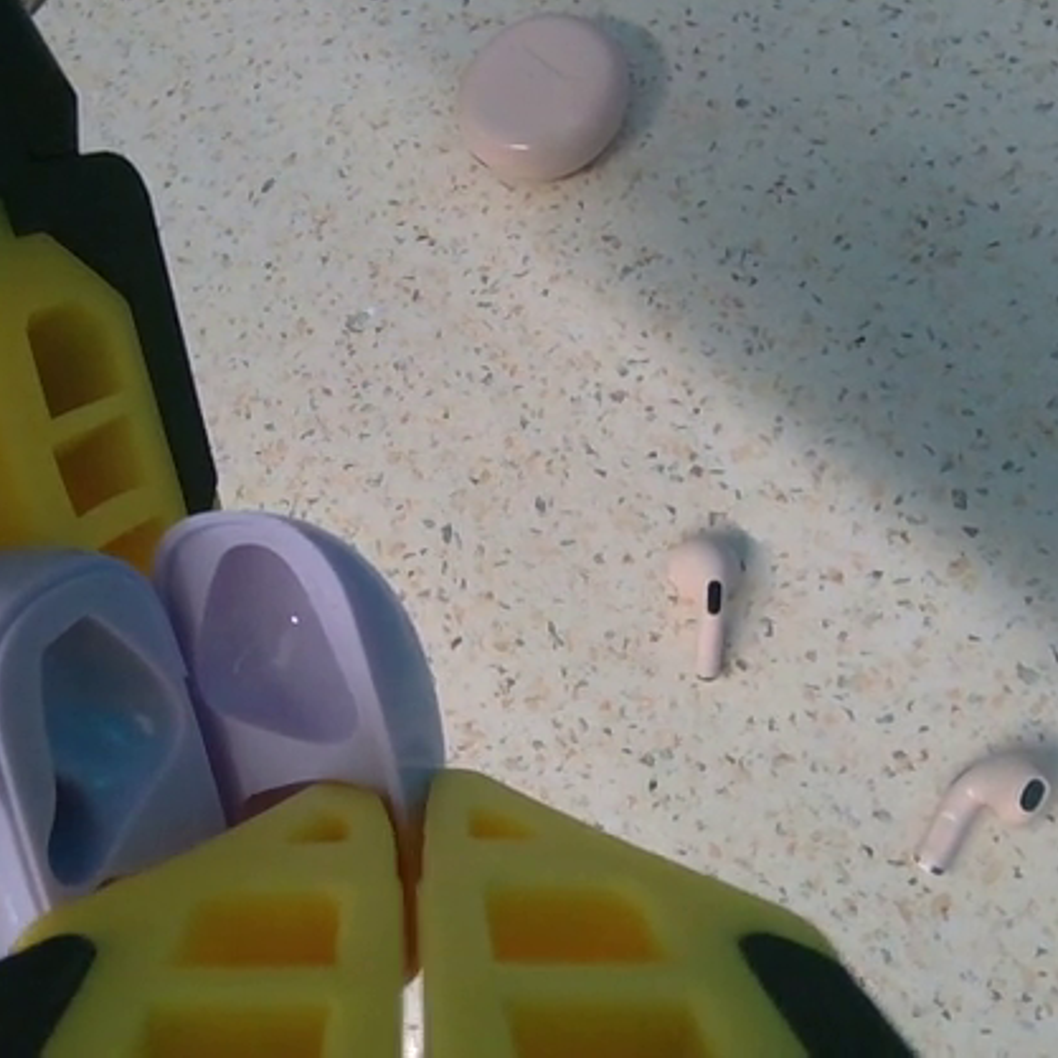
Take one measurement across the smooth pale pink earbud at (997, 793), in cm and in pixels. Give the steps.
Physical size ≈ 2.8 cm
Opposite edges: (923, 838), (1041, 768)
Size in pixels = √((1041 - 923)² + (838 - 768)²) = 137 px
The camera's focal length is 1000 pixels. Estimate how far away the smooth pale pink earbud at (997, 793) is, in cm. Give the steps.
Distance from the camera = focal length × physical size / size in pixels = 1000 × 2.8 / 137 = 20.4 cm
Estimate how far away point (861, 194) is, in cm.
25.3
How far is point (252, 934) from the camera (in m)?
0.07
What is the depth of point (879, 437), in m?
0.24
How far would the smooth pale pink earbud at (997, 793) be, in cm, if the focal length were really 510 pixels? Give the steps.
Distance from the camera = focal length × physical size / size in pixels = 510 × 2.8 / 137 = 10.4 cm
